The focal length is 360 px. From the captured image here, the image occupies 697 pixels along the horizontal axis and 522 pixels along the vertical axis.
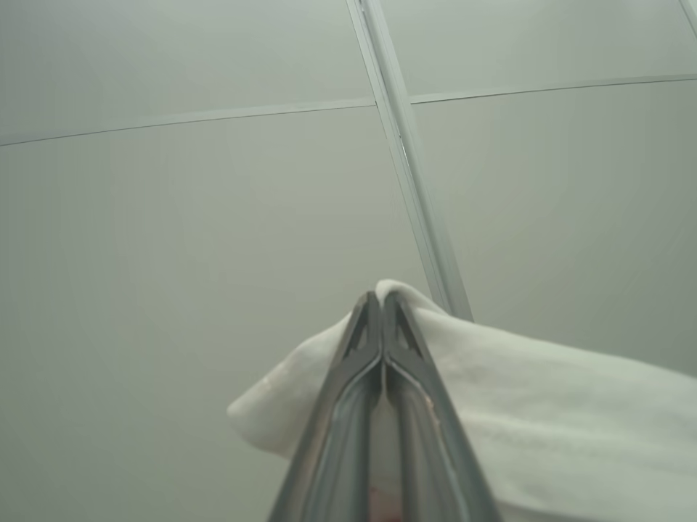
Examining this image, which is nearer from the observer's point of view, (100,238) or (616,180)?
(100,238)

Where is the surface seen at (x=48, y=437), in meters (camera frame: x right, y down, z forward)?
(-0.356, 0.210, 0.437)

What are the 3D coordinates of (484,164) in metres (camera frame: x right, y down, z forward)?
(0.236, -0.168, 0.597)

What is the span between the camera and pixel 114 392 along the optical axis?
45.6 centimetres

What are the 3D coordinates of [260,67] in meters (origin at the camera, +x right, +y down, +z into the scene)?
(-0.129, -0.290, 0.552)

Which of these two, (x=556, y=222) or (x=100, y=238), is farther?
(x=556, y=222)

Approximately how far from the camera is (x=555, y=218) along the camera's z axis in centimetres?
59.2

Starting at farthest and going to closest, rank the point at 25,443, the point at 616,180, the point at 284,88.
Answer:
1. the point at 616,180
2. the point at 284,88
3. the point at 25,443

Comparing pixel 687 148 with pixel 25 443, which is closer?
pixel 25 443

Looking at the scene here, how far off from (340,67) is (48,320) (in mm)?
537

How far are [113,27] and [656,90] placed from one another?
1.011 m

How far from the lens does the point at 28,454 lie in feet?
1.409

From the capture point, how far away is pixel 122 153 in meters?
0.506

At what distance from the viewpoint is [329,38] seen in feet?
1.915

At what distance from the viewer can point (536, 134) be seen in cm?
62.3

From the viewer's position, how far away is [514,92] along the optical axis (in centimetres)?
63.4

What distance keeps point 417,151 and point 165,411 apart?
0.518 meters

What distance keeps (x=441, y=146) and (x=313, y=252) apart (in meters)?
0.286

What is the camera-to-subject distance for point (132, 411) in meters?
0.454

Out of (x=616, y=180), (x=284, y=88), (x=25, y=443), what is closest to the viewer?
(x=25, y=443)

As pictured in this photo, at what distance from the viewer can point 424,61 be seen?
24.53 inches

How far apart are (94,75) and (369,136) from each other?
0.399 metres

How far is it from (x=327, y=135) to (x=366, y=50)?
7.03 inches
